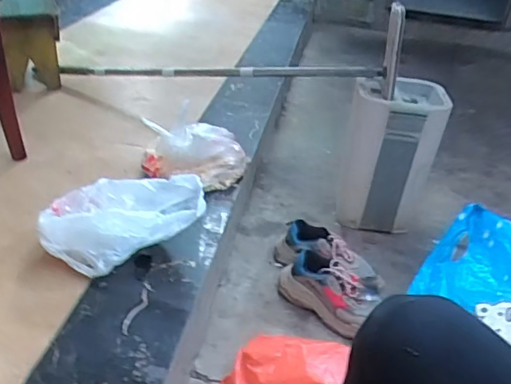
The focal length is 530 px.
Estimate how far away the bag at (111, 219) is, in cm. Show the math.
Endpoints: (51, 255), (192, 174)
Real size ≈ 31.7 cm
Apparent size = √((192 − 51)² + (255 − 174)²) = 163 px
Distance from the camera = focal length × real size ÷ apparent size = 530 × 31.7 ÷ 163 = 103.1 cm
